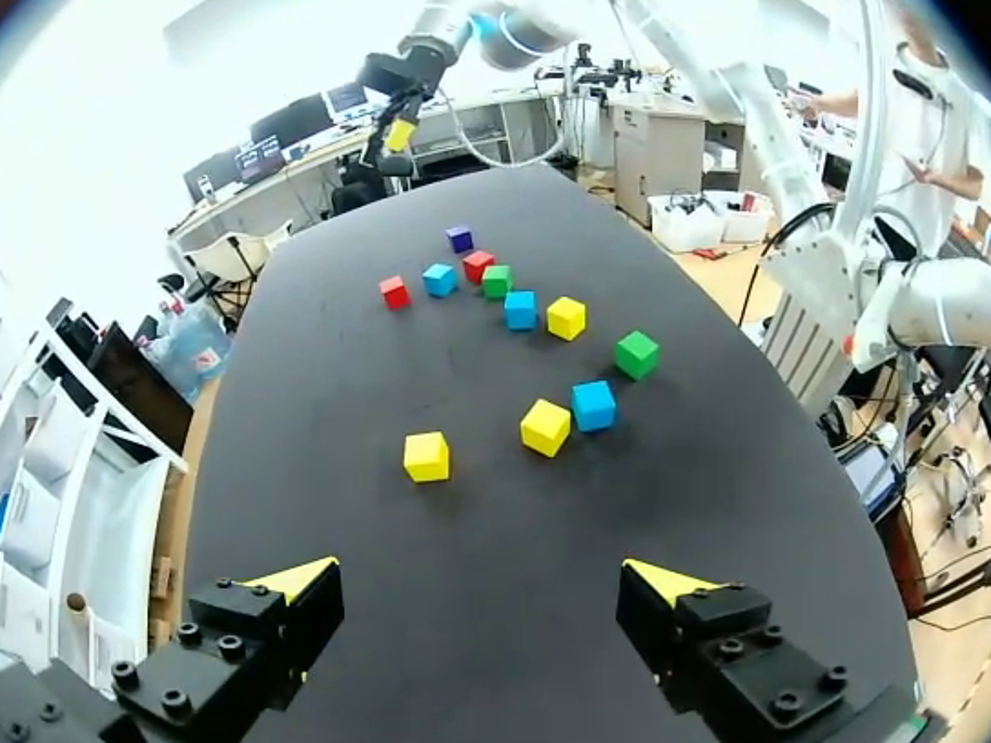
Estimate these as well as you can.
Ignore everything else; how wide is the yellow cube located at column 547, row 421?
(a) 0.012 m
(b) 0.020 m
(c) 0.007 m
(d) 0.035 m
d
